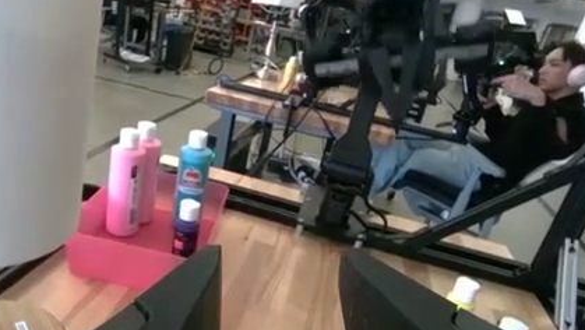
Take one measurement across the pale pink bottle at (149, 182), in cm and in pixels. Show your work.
Physical span ≈ 16.6 cm
Edges: (148, 120), (151, 220)
Span in pixels = sqrt((151 - 148)^2 + (220 - 120)^2) = 100 px
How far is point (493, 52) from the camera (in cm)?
43.8
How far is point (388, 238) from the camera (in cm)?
81.0
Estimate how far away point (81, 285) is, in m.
0.576
